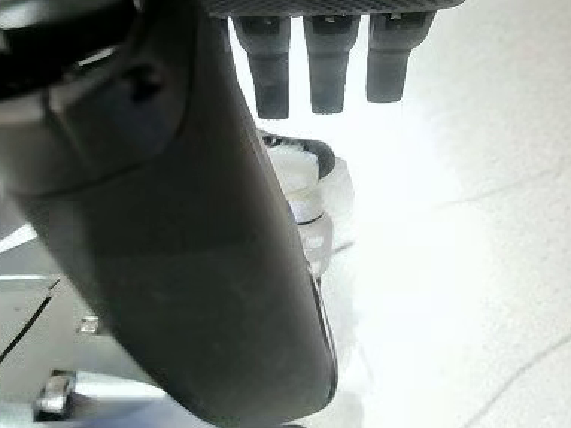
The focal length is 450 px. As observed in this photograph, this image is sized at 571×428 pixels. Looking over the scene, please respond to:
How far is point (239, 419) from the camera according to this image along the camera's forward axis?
0.408ft

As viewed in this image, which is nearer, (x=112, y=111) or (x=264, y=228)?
(x=112, y=111)

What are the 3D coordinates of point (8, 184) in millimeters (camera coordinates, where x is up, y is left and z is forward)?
(4, 39, 63)

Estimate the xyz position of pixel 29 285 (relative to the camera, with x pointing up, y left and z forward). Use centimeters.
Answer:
(-2.9, 10.4, 18.3)

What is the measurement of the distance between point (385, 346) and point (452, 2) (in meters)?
0.642

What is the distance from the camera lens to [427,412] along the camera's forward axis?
0.670 metres

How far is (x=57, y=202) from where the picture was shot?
61 mm

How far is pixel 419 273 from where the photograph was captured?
2.149 feet

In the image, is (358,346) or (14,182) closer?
(14,182)

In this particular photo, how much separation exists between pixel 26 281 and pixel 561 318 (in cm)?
68.7

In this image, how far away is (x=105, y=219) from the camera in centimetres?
6.4

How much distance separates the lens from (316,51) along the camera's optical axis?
13.5cm

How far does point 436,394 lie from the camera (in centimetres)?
66.7

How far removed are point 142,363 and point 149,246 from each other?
41 mm

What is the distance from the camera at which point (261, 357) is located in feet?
0.339

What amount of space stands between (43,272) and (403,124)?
1.801 feet

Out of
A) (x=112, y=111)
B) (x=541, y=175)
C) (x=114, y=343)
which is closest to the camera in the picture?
(x=112, y=111)

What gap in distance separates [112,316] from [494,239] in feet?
2.130

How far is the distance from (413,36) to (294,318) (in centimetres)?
8.4

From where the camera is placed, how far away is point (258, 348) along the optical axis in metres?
0.101

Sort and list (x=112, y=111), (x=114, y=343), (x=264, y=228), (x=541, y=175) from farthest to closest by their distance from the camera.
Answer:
(x=541, y=175) → (x=114, y=343) → (x=264, y=228) → (x=112, y=111)

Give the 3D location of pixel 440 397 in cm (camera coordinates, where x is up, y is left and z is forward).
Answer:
(-26.6, -22.6, 66.7)

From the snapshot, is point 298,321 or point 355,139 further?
point 355,139
